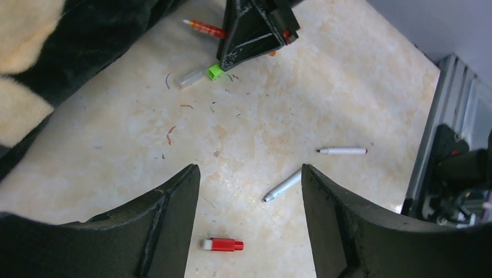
**To reach the white pen at [335, 150] from the image centre, should the gripper move away from or towards the image's left edge?**
Away from.

**In a horizontally flipped copy of this image, which side of the red pen cap at [216, 244] would the white pen at [335, 150] be on, left or right?**
Left.

